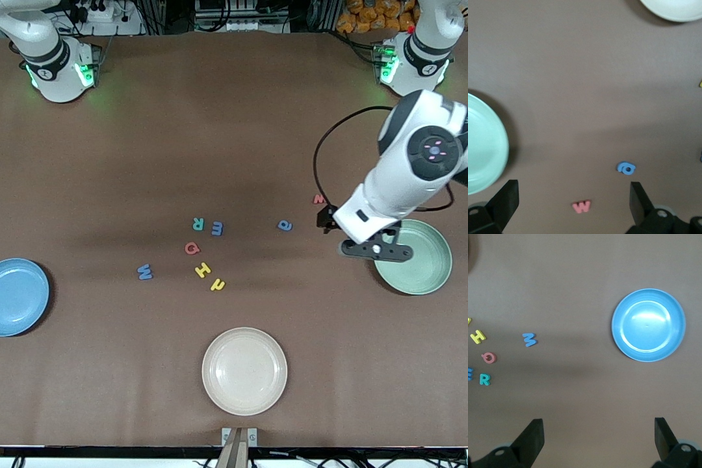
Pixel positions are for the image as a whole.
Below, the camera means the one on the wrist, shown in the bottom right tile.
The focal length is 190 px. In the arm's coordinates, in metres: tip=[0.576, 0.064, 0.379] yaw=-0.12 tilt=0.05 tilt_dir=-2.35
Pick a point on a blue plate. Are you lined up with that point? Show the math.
Blue plate: pixel (648, 325)
Going straight down, the gripper lands at: (610, 351)
Offset right in the image: about 0.106 m
Offset up in the image: about 0.074 m
Image right, in the arm's axes = (cos(yaw), sin(yaw)) = (cos(-0.12), sin(-0.12)) = (0.993, -0.120)
Image up, in the arm's axes = (-sin(yaw), cos(yaw)) = (0.120, 0.993)
Move = offset right * image right + offset up * image up = 0.106 * (0.993, -0.120) + 0.074 * (0.120, 0.993) = (0.114, 0.061) m
Goal = tip + move = (0.576, 0.064) + (0.114, 0.061) = (0.690, 0.125) m
Length of the move = sqrt(0.114^2 + 0.061^2) = 0.129 m
Lined up (within 0.02 m)? 0.129 >= 0.02, so no
